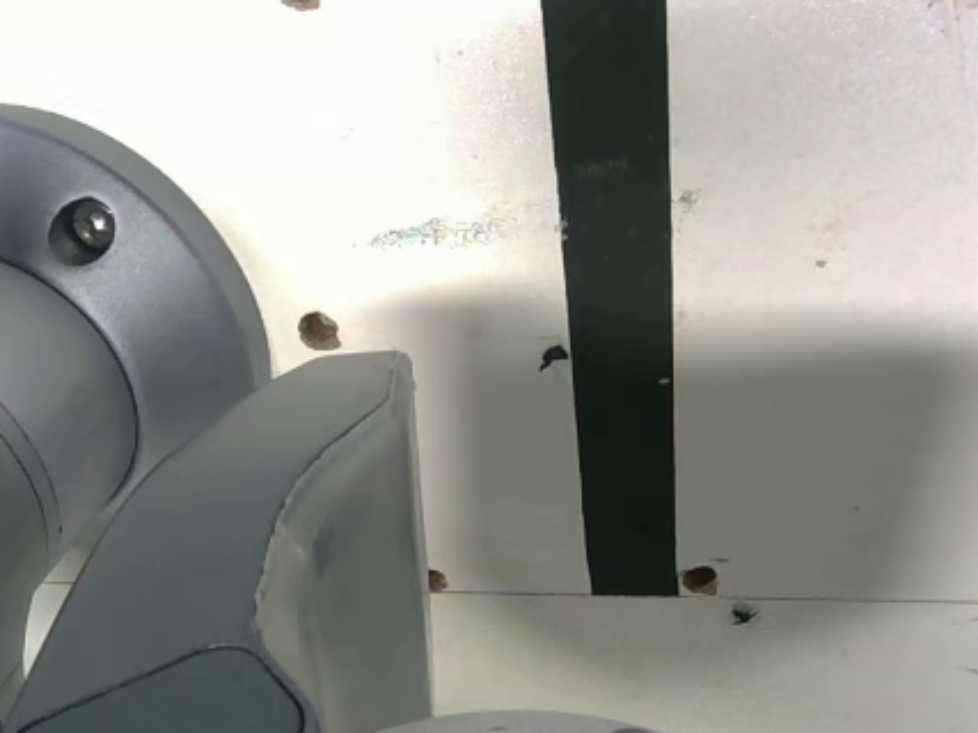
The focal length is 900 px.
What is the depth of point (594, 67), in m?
0.152
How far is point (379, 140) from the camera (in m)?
0.166
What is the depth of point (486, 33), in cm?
15.2
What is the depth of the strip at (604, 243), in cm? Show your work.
Real size ≈ 2.0 cm
Edge pixels: (563, 246), (673, 240)
Size in pixels = √((673 − 563)² + (246 − 240)²) = 110 px
Distance = focal length × real size / size in pixels = 900 × 2.0 / 110 = 16.4 cm
